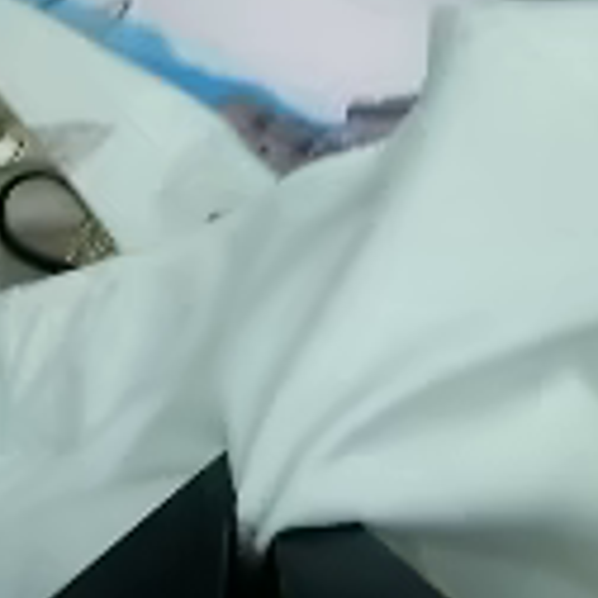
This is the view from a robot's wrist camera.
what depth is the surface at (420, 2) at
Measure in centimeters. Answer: That's 109.2 cm.
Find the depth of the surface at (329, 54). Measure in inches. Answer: It's about 41.3 in away.
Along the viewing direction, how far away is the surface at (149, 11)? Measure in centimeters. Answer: 111.7 cm, roughly.
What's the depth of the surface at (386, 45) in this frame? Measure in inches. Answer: Approximately 41.3 in.
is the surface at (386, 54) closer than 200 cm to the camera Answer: yes
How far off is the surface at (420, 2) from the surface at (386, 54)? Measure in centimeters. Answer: Looks like 8.7 cm.
